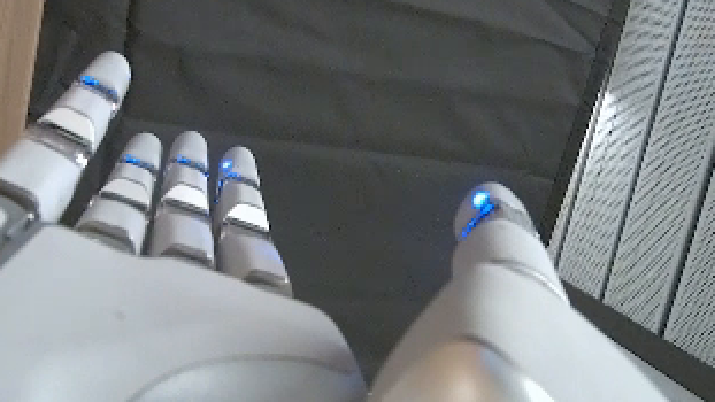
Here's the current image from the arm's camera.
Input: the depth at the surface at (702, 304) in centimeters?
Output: 149.9
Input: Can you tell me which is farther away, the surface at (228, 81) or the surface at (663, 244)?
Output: surface at (663, 244)
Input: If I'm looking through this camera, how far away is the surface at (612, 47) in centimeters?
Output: 91.9
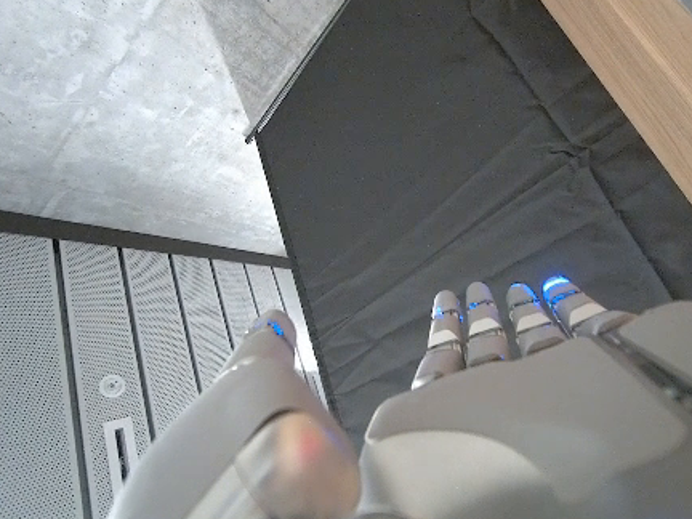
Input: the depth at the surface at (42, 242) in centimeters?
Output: 137.9
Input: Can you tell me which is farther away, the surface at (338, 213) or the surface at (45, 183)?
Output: surface at (45, 183)
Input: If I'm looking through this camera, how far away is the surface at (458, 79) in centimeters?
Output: 78.2
